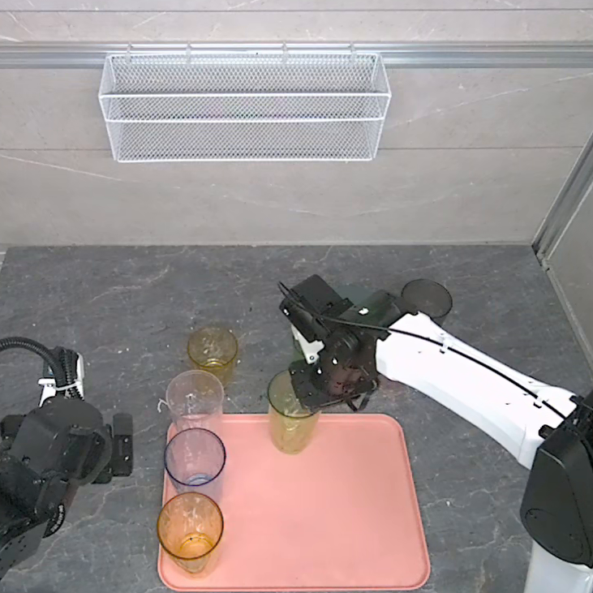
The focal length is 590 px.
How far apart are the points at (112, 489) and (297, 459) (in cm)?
29.3
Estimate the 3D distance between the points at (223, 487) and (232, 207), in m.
0.555
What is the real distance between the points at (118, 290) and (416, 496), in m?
0.656
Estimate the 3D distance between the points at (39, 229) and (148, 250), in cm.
23.1
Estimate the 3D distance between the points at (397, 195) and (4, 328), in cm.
80.5
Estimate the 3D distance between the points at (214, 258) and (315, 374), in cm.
51.5
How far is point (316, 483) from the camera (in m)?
0.899
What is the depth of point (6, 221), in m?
1.220
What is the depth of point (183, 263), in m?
1.221
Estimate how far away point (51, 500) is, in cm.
52.2
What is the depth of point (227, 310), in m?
1.133
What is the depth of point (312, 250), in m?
1.237
